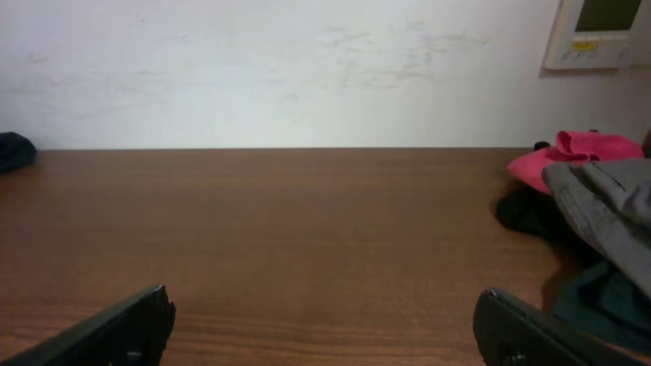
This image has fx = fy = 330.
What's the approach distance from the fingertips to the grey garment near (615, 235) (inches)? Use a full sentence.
The forward distance from the fingertips along the gripper's axis to the grey garment near (615, 235) is 7.5 in.

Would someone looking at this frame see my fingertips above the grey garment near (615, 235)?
No.

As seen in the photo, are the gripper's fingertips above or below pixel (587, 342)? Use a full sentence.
In the photo, the gripper's fingertips are above pixel (587, 342).

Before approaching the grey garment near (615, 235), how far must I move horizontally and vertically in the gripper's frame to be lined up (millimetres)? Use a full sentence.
To line the gripper up with the grey garment near (615, 235) in its own frame, it should move 277 mm right and 104 mm down.

